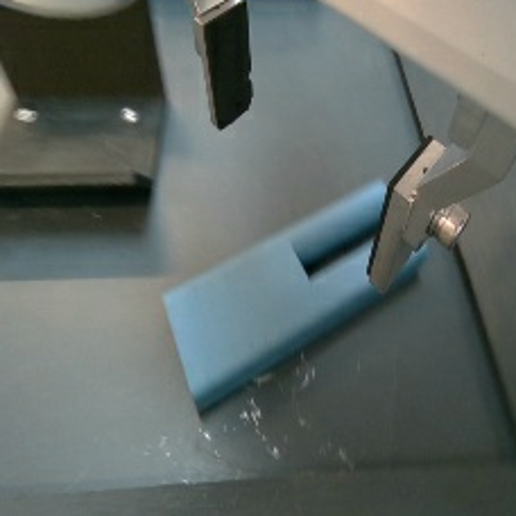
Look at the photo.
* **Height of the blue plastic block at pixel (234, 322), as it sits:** 0.02 m.
